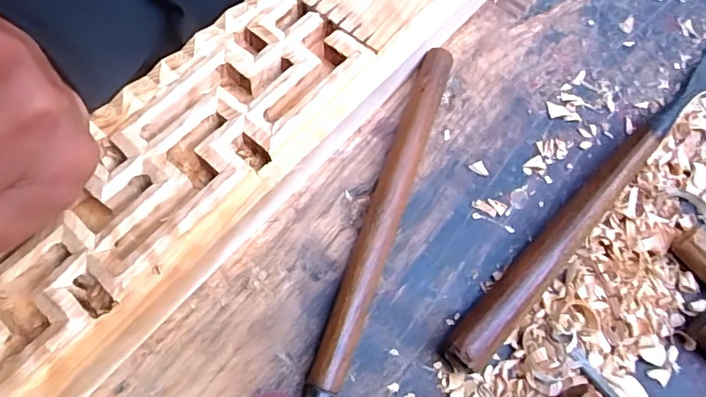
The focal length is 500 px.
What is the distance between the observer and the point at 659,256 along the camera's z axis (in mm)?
232

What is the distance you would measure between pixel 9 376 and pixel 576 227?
0.225 meters

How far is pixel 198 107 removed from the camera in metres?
0.221

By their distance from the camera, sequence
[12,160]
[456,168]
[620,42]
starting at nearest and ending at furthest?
[12,160], [456,168], [620,42]

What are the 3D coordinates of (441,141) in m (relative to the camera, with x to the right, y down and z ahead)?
(0.045, -0.029, 0.253)

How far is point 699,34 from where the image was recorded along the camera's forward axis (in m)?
0.292

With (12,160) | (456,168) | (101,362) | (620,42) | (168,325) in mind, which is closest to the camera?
(12,160)

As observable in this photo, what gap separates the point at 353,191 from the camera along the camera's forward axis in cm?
24.2

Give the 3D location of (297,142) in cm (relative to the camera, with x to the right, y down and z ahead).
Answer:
(-2.4, -2.5, 22.1)

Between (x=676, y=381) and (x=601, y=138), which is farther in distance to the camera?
(x=601, y=138)

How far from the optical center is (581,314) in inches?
8.64

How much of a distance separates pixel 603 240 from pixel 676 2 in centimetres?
17.7

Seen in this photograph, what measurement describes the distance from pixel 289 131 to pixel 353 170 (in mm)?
40

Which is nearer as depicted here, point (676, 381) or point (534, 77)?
point (676, 381)

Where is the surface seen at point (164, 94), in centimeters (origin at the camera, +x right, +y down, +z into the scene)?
(-8.5, -4.7, 22.5)

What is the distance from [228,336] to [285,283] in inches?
1.23

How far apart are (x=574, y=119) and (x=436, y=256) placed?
109 mm

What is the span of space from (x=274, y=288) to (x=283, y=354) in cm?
2.8

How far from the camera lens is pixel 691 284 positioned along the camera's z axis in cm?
23.0

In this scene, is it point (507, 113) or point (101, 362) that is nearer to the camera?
point (101, 362)

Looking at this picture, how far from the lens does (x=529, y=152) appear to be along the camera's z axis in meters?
0.254

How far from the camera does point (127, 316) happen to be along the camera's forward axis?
0.191 meters

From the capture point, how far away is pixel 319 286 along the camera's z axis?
222mm
